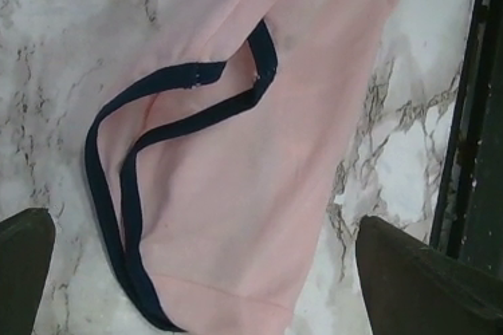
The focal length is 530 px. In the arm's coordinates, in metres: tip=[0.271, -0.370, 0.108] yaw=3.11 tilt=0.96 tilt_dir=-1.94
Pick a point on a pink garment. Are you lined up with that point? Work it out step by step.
Pink garment: pixel (215, 224)
Where the gripper would land if lowered vertically: (123, 210)
Error right in the image ≈ 0.046 m
Error up in the image ≈ -0.010 m
Image right, in the arm's axes = (cos(yaw), sin(yaw)) = (cos(3.11), sin(3.11)) = (-1.000, 0.032)
Image up, in the arm's axes = (-sin(yaw), cos(yaw)) = (-0.032, -1.000)
Move = error right * image right + error up * image up = 0.046 * (-1.000, 0.032) + (-0.010) * (-0.032, -1.000) = (-0.046, 0.011) m
Goal = tip + move = (0.271, -0.370) + (-0.046, 0.011) = (0.225, -0.359) m
Length of the move = sqrt((-0.046)^2 + 0.011^2) = 0.047 m
Lined up (within 0.02 m)? 0.047 >= 0.02, so no
